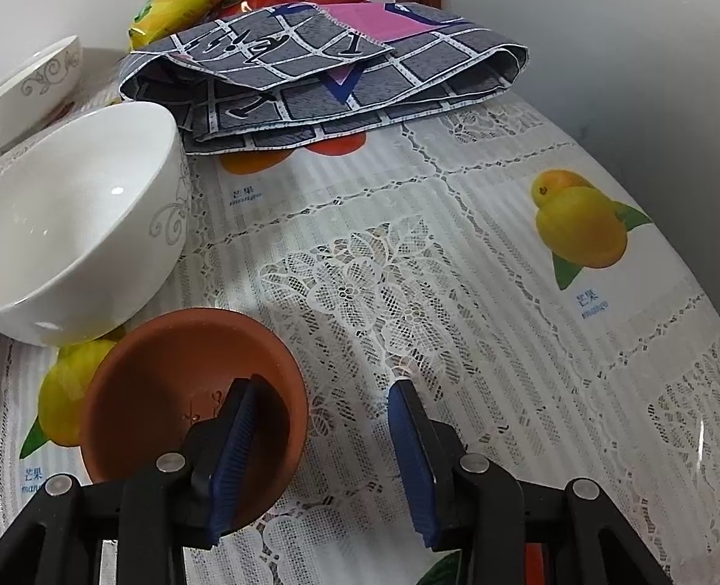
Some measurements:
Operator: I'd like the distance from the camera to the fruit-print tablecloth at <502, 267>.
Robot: Approximately 15.5 centimeters.
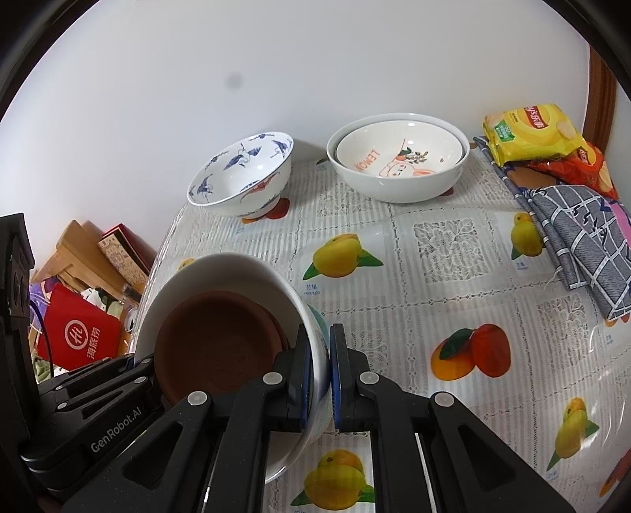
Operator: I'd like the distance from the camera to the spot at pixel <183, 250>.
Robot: Approximately 37.6 centimeters.
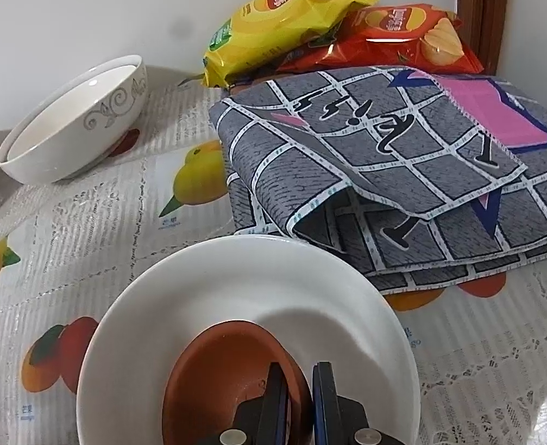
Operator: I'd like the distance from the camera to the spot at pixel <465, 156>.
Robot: Approximately 18.9 centimeters.
